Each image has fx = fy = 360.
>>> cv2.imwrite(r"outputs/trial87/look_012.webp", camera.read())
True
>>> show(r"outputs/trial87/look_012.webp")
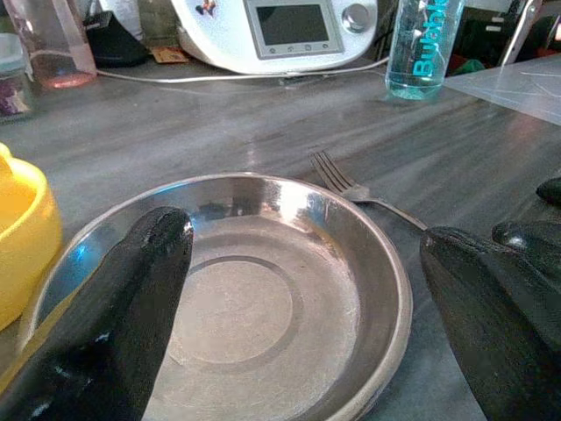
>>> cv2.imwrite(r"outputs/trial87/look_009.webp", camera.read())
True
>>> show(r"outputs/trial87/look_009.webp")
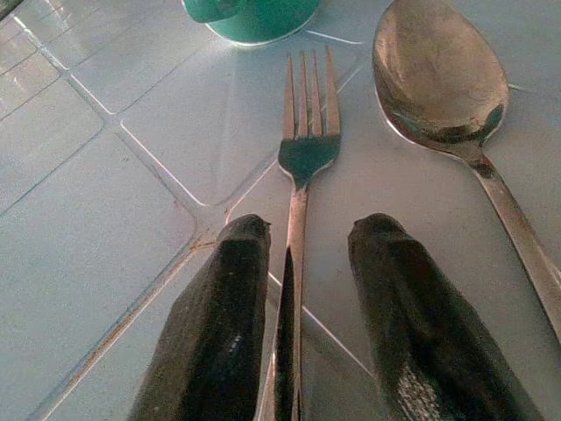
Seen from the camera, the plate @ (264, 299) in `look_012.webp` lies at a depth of 18.7 cm.
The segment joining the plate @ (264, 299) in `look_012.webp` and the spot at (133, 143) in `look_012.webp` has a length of 22.5 cm.
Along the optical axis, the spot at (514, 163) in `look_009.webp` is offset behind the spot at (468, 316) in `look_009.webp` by 3.4 cm.
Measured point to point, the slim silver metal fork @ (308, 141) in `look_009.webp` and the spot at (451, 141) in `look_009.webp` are 4.9 cm apart.
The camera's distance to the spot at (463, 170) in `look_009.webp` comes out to 10.8 cm.
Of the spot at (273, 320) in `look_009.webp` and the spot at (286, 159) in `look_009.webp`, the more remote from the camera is the spot at (286, 159) in `look_009.webp`.
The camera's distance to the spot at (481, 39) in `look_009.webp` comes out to 11.4 cm.
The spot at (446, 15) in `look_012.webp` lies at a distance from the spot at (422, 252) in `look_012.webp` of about 38.0 cm.
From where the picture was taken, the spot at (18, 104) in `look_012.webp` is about 36.4 cm away.
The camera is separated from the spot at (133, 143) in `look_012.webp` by 33.3 cm.
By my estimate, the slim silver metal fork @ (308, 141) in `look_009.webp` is 13.2 cm from the camera.
